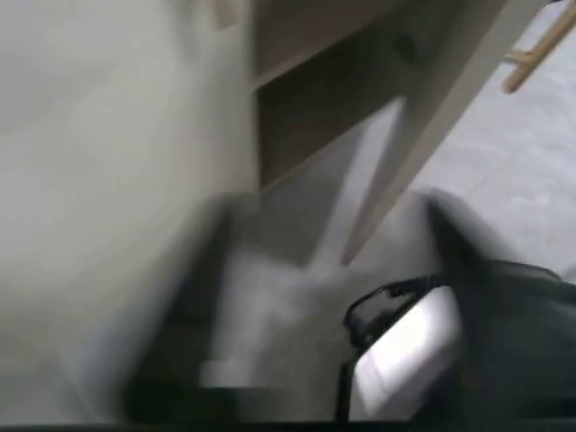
The surface at (73, 327) has a depth from the camera of 601 mm.
The distance from the surface at (166, 76) to the surface at (246, 324) is 501 mm.
The distance between the lens and the surface at (246, 324) is 716 mm.
The distance from the camera to the surface at (532, 249) is 803 mm.
The surface at (12, 204) sits 321 mm from the camera.
The distance from the camera to the surface at (401, 19) is 634 mm.
